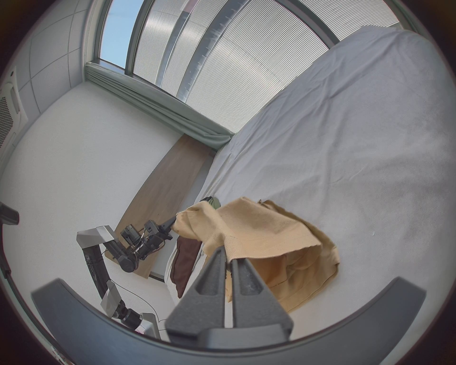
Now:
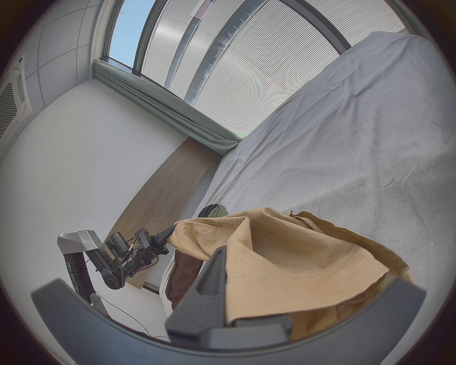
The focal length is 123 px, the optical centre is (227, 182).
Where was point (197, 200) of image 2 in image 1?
[195, 193]
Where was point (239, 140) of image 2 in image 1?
[232, 135]
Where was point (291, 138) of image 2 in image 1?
[273, 137]
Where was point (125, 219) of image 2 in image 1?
[130, 215]
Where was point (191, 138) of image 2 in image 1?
[185, 135]
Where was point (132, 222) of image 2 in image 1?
[136, 217]
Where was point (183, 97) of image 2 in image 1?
[176, 92]
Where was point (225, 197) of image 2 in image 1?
[218, 189]
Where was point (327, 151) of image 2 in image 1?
[297, 151]
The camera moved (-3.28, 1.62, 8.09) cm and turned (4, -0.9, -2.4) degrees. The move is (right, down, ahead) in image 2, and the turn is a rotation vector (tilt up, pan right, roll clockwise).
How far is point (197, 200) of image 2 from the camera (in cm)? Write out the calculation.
Same point in image 1: (195, 193)
Lens distortion: small
Without the rotation = (195, 193) rotated by (-4, 0.9, 2.4) degrees = (196, 200)
Disparity in x = 196 - 197 = -1 px, too small to triangulate
Depth ≈ 112.7 cm
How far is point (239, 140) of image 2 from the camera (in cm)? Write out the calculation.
Same point in image 1: (232, 135)
Lens distortion: small
Without the rotation = (232, 135) rotated by (-4, 0.9, 2.4) degrees = (236, 145)
Disparity in y = 145 - 140 = 5 px, too small to triangulate
Depth ≈ 126.7 cm
